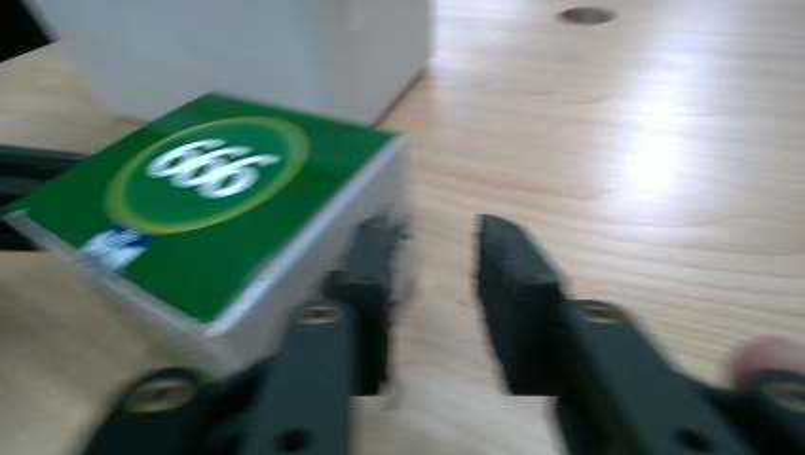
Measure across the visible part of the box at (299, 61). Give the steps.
Real size ≈ 23.9 cm
Opposite edges: (76, 61), (426, 61)
Apparent size = 426 - 76 = 350 px
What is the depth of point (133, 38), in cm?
23.1
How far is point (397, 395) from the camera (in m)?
0.14
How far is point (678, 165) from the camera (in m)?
0.22
